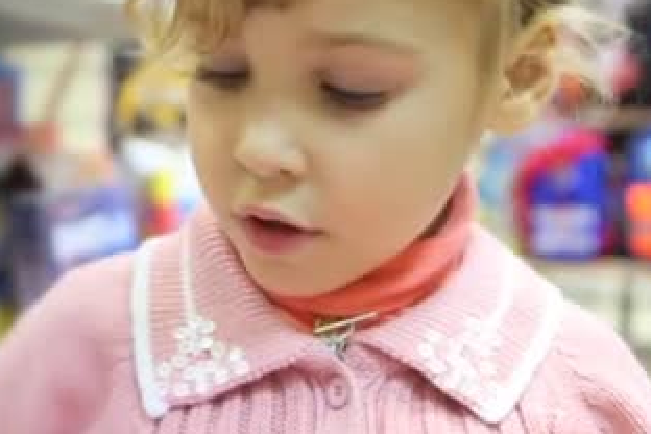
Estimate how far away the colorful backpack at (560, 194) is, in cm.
296.3
